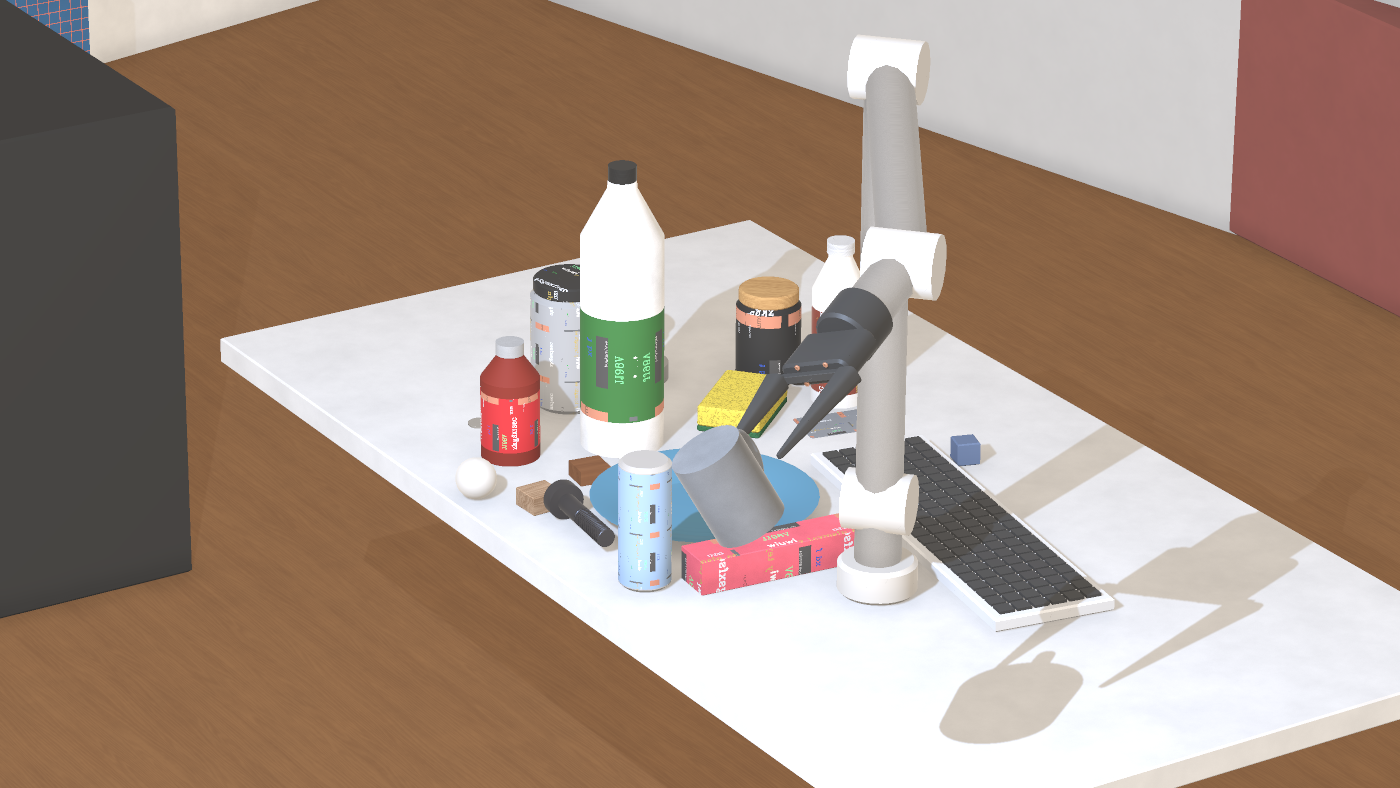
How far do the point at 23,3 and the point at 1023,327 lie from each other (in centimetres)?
161.2

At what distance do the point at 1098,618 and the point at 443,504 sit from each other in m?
0.711

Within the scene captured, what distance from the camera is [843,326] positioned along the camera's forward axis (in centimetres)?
451.4

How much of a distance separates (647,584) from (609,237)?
1.359 feet

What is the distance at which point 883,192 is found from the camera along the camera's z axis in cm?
463.7

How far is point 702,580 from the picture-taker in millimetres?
4984

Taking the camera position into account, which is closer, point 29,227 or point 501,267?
point 29,227

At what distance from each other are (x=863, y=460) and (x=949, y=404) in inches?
20.26

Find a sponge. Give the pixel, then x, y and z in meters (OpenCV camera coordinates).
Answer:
[734,402], at (0.037, 0.009, 5.362)

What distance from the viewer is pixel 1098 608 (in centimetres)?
495.7

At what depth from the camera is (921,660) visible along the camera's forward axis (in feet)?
15.951

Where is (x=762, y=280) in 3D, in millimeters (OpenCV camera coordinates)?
(68, -123, 5473)

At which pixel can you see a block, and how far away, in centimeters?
(587,469), 522.9 centimeters

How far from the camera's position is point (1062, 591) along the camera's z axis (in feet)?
16.299

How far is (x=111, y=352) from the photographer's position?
674.1cm

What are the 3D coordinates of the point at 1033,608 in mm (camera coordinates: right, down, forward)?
(326, 209, 4938)

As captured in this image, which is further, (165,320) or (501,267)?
(501,267)

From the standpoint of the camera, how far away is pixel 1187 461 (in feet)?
23.951
